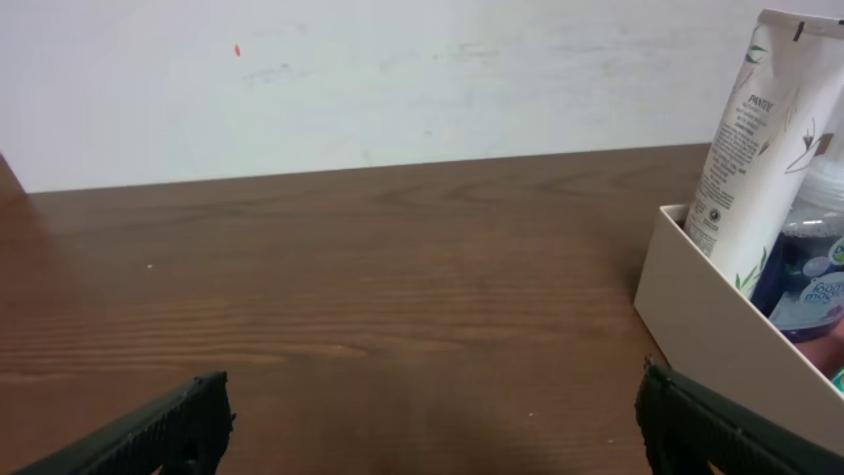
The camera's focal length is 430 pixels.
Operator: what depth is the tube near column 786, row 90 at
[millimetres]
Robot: 209
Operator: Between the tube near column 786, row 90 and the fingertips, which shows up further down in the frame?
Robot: the fingertips
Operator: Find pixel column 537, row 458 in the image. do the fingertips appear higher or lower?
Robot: higher
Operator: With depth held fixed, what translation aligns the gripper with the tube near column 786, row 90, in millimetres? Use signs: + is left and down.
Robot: -178, -46
